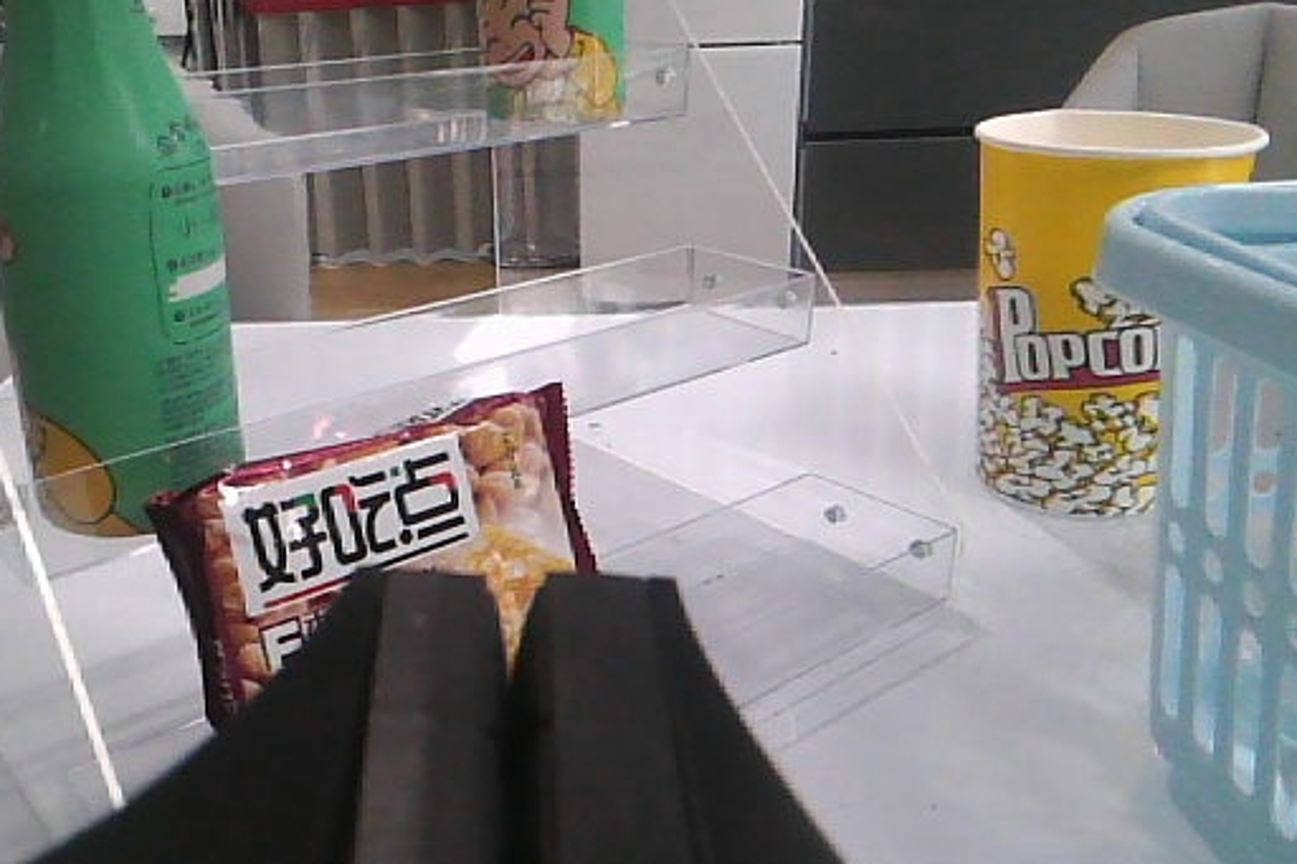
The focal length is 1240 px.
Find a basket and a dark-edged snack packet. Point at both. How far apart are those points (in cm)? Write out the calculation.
Basket: at (1219, 259), depth ≈ 31.8 cm
Dark-edged snack packet: at (459, 487), depth ≈ 39.1 cm
Gap in the image plane ≈ 20.7 cm
Depth gap = 39.1 - 31.8 = 7.3 cm
Straight-line distance = √(gap in the image plane² + depth gap²) = √(20.7² + 7.3²) = 21.9 cm
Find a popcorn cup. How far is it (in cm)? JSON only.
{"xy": [1067, 411], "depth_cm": 57.6}
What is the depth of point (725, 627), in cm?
51.2
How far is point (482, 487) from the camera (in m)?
0.396
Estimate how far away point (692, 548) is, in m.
0.581
